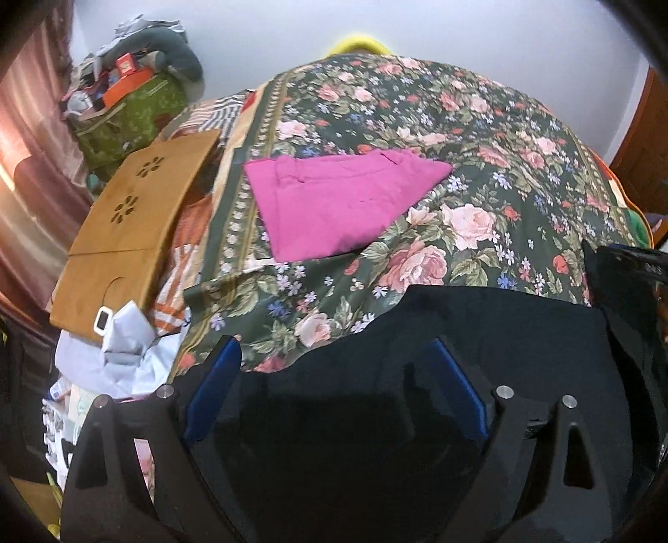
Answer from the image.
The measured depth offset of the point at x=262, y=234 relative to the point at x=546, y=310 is 15.3cm.
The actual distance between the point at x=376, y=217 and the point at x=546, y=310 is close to 21.6cm.
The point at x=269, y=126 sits 40.0cm from the camera.
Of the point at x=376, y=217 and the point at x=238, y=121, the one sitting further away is the point at x=238, y=121.
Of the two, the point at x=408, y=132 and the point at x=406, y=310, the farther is the point at x=408, y=132.
